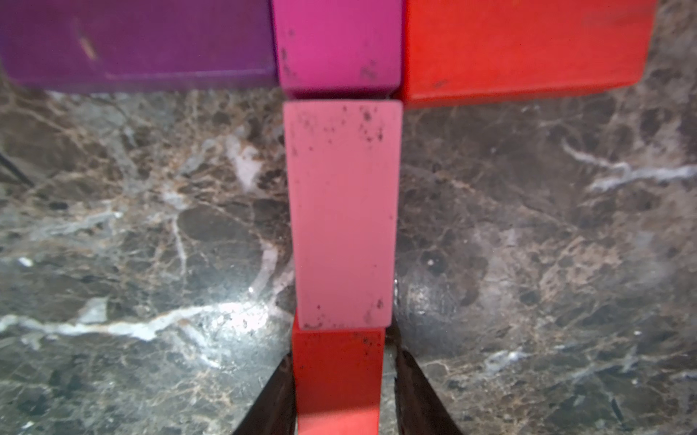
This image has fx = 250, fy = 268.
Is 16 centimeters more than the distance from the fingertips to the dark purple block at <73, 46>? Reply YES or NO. YES
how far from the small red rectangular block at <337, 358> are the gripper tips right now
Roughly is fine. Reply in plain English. The Euclidean distance from the gripper fingertips to the small red rectangular block at <337, 358> is 0.02 meters.
